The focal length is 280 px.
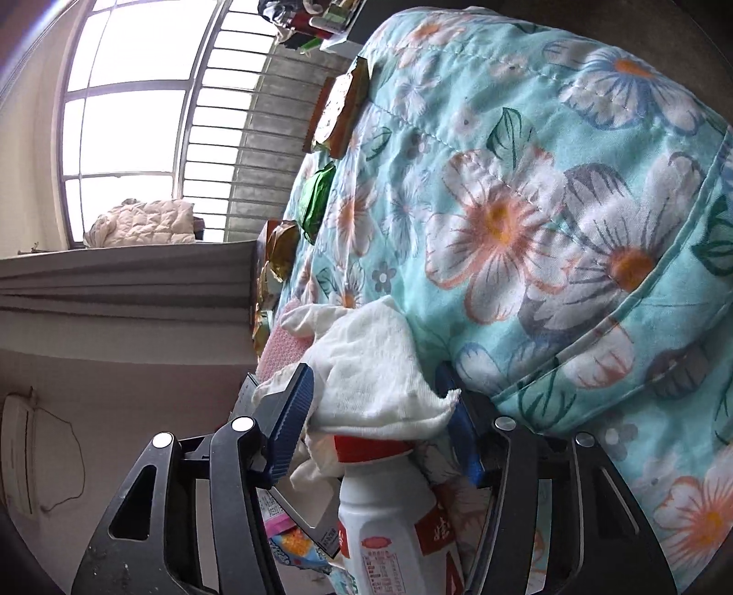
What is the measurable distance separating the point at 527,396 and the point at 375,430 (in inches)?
2.20

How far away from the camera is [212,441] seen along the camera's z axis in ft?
0.209

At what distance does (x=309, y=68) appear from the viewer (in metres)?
1.427

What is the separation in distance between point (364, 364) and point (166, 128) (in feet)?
7.772

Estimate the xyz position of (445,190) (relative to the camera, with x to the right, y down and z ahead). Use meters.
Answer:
(0.032, -0.051, 0.120)

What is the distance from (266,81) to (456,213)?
2.104 m

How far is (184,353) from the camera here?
1122 millimetres

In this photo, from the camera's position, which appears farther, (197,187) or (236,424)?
(197,187)

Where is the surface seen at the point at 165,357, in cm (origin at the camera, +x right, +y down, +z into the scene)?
(-100.0, 27.0, 104.8)

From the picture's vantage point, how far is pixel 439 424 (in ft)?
0.290

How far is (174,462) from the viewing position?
5.3 centimetres

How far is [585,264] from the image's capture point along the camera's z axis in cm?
6.7

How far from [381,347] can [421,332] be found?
23 millimetres

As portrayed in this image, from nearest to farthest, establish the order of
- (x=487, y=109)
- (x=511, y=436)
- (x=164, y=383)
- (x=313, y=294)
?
(x=511, y=436) < (x=487, y=109) < (x=313, y=294) < (x=164, y=383)

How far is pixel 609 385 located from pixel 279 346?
8.82 inches

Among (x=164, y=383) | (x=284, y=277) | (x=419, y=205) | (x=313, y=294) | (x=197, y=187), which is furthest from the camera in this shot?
(x=197, y=187)

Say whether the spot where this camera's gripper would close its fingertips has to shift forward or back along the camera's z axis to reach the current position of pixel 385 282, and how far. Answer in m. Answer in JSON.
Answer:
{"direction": "forward", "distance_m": 0.036}

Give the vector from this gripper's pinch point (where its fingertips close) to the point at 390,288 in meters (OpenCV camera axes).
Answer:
(0.007, -0.044, 0.031)

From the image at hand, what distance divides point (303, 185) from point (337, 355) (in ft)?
0.918

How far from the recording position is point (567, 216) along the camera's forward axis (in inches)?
2.81

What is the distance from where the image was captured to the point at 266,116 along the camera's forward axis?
62.91 inches

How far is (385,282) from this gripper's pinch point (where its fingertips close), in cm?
6.0

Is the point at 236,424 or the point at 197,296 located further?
the point at 197,296

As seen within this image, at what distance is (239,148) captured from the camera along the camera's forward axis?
170.1 cm

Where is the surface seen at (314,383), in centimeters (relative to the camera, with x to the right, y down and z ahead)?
(-2.6, 3.6, 11.7)

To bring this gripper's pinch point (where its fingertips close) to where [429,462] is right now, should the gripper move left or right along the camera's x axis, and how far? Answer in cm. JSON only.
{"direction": "right", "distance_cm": 2.5}

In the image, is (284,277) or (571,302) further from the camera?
(284,277)
